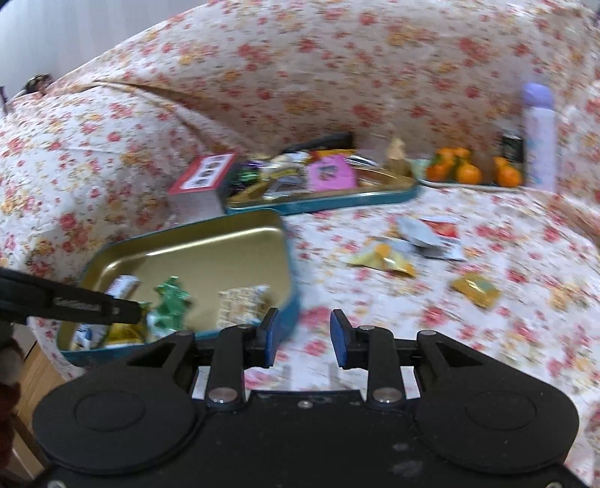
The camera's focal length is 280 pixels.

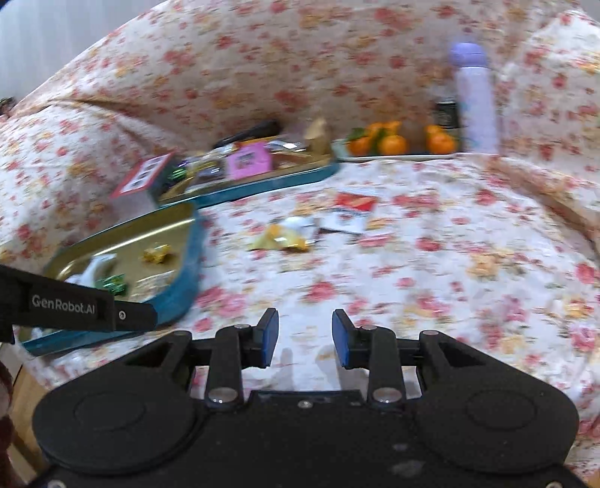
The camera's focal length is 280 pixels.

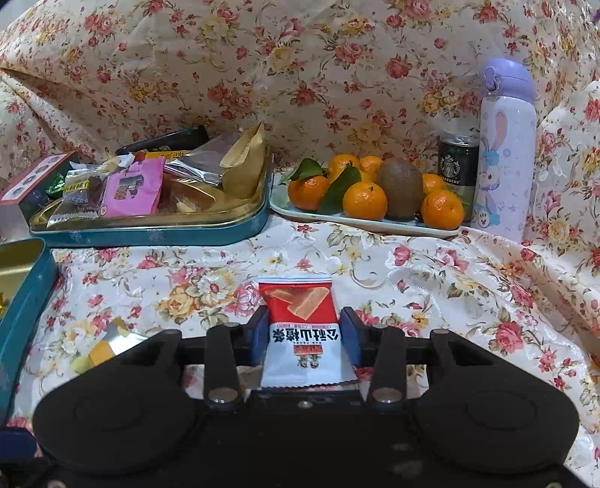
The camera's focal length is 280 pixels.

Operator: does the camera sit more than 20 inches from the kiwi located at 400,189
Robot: nope
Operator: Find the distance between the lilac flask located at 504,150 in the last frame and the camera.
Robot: Roughly 8.1 inches.
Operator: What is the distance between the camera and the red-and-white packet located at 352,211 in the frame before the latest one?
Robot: I'd estimate 12.2 inches.
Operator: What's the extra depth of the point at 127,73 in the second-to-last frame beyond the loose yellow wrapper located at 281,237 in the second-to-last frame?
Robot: It's 4.1 inches farther away.
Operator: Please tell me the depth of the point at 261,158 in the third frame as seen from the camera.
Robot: The depth is 10.8 inches.
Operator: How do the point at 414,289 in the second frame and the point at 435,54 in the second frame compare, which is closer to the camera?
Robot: The point at 414,289 in the second frame is nearer.
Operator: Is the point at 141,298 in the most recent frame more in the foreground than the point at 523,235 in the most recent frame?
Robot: yep
